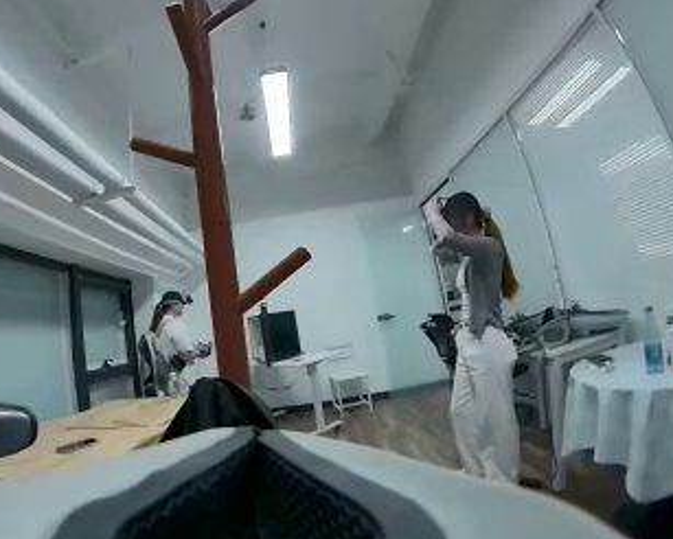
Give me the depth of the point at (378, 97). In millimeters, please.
It's about 3761 millimeters away.
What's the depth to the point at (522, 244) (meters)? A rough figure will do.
2.70 meters from the camera.
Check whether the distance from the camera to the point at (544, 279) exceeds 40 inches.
Yes.
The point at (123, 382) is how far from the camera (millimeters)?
I'd say 2730 millimeters.
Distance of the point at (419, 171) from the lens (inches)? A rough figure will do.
171 inches or so.
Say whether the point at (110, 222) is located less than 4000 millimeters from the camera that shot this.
Yes.
